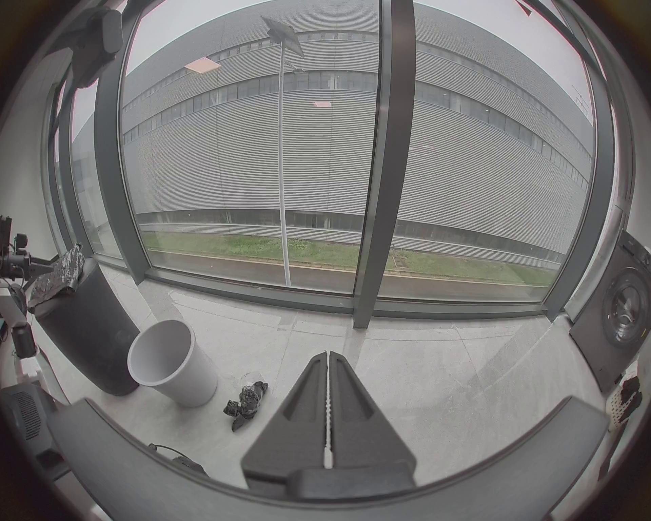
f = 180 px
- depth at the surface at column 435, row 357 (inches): 23.3
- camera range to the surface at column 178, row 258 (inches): 34.9
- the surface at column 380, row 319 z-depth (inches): 30.2
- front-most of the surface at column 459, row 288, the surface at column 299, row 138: surface at column 299, row 138
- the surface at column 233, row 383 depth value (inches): 19.4
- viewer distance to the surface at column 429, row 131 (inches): 18.3
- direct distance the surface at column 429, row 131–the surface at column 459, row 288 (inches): 29.0
